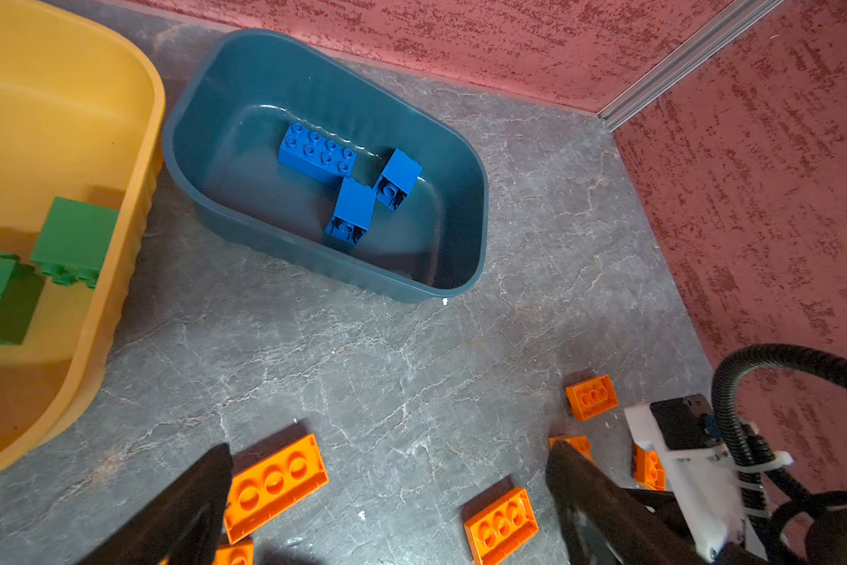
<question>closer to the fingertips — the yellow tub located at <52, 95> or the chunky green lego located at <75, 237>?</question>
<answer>the chunky green lego</answer>
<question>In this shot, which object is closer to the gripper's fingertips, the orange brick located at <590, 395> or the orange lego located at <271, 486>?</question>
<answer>the orange lego</answer>
